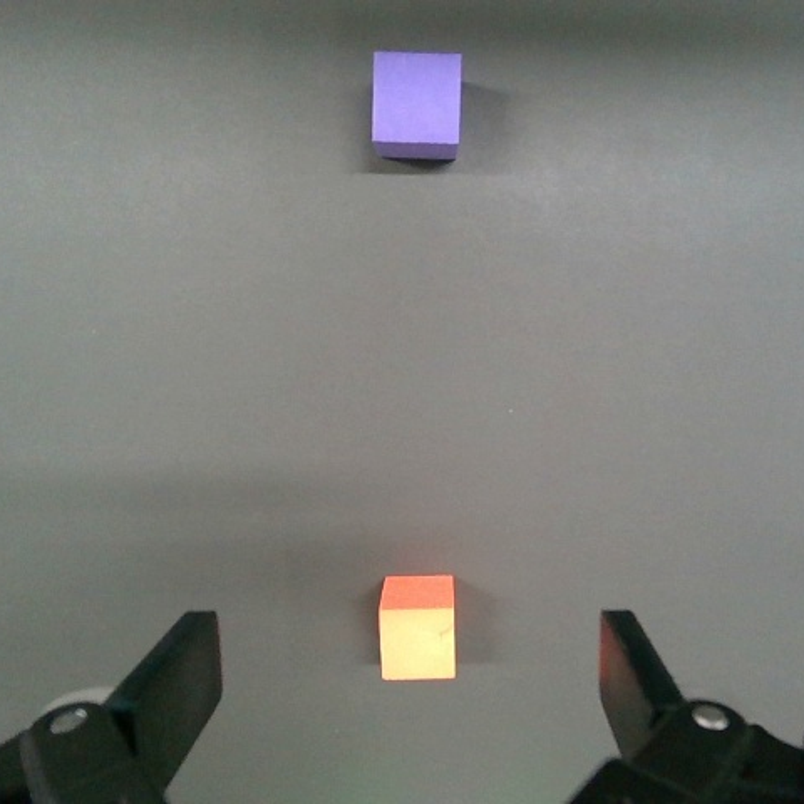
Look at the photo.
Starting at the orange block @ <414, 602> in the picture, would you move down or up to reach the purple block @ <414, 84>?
Up
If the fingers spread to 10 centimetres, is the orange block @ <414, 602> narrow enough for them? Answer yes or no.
Yes
